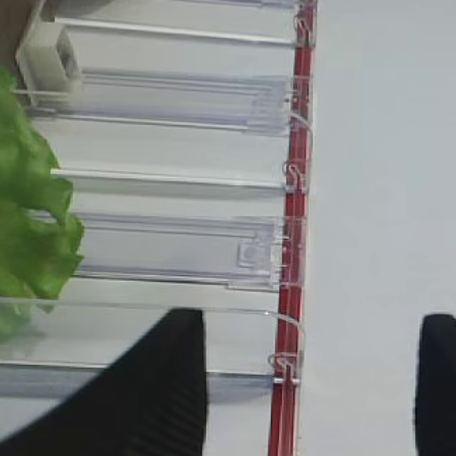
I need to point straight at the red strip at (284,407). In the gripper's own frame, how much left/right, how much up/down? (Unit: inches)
left by 0.6, then down by 4.7
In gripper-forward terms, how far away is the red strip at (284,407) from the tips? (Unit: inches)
5.3
